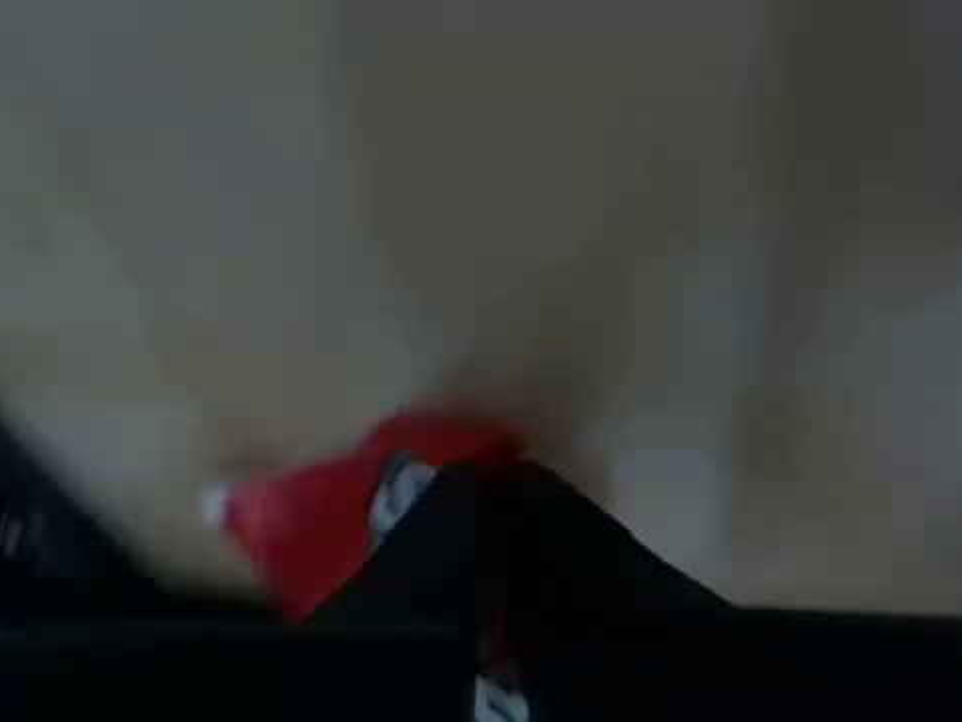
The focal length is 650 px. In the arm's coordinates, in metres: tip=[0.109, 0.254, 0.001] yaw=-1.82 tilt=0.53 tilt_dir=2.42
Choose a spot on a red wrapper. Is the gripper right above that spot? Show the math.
Red wrapper: at (341, 510)
Where the gripper would land: (481, 472)
Offset right in the image ≈ -0.024 m
Offset up in the image ≈ -0.012 m
Image right, in the arm's axes = (cos(yaw), sin(yaw)) = (cos(-1.82), sin(-1.82)) = (-0.247, -0.969)
Image up, in the arm's axes = (-sin(yaw), cos(yaw)) = (0.969, -0.247)
Move = offset right × image right + offset up × image up = -0.024 × (-0.247, -0.969) + (-0.012) × (0.969, -0.247) = (-0.006, 0.026) m
New position = tip + move = (0.109, 0.254) + (-0.006, 0.026) = (0.103, 0.280) m
Distance to move = √((-0.006)² + 0.026²) = 0.027 m
Lined up (within 0.02 m)? 0.027 ≥ 0.02, so no
